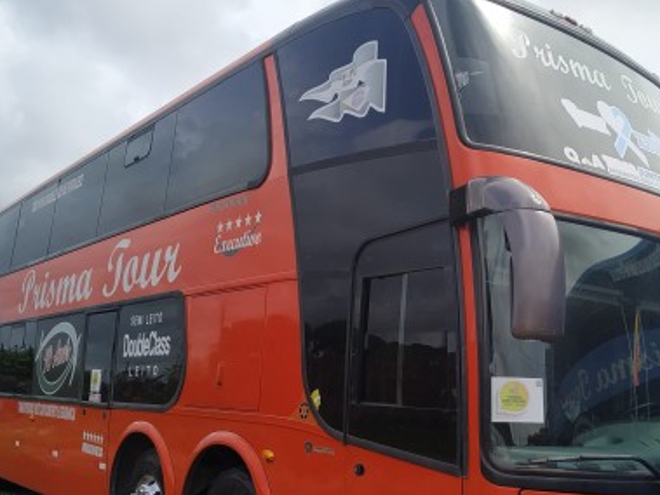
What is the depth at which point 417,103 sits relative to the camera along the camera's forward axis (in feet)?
14.6

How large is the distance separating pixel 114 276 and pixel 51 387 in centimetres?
201

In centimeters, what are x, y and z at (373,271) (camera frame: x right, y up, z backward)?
(25, -14, -451)

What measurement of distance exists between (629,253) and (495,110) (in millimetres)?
1078

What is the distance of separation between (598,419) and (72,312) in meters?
6.47

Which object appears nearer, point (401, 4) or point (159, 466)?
point (401, 4)

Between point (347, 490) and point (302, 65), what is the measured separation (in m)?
2.97

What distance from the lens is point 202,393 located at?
6.07 metres

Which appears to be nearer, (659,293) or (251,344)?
(659,293)

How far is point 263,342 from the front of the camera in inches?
213

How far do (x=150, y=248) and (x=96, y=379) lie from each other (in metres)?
1.64

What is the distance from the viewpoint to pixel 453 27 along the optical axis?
449 cm

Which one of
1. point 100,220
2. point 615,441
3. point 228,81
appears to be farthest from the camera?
point 100,220

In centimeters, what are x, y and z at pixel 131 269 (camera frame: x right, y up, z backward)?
(-186, -22, -752)

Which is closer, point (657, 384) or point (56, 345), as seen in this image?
point (657, 384)

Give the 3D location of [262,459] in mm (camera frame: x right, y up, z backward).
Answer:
(-458, -1427, -5201)

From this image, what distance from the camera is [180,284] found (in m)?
6.60

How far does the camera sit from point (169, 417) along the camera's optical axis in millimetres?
6514

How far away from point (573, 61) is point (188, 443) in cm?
400

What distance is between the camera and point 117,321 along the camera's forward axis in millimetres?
7645

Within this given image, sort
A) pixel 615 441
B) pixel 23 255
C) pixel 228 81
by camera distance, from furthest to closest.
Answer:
1. pixel 23 255
2. pixel 228 81
3. pixel 615 441

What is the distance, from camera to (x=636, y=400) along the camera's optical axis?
3908 mm

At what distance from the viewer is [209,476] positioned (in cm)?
606
